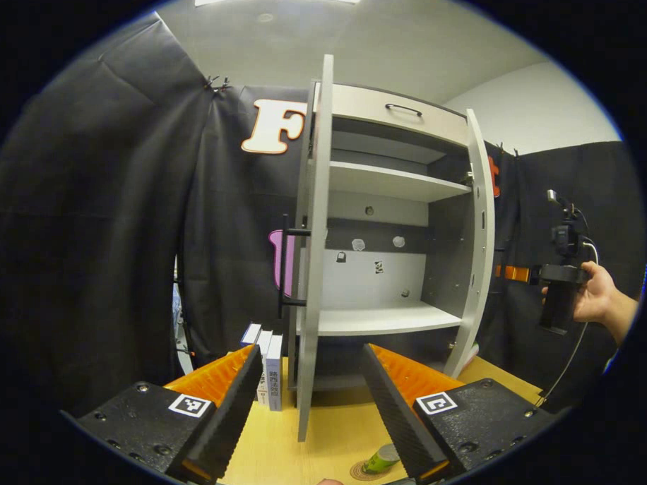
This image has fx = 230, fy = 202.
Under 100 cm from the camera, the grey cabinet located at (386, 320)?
yes
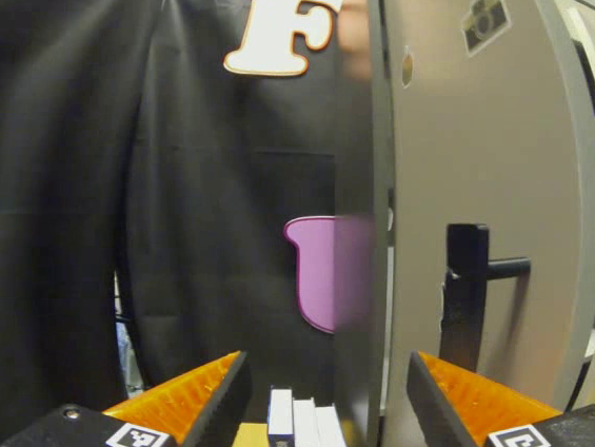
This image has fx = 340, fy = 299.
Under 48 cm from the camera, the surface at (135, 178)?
no
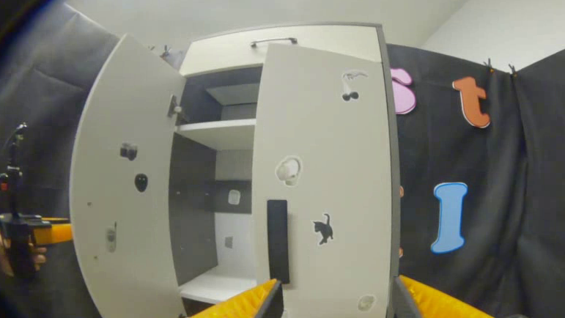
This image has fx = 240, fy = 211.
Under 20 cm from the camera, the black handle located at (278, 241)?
no
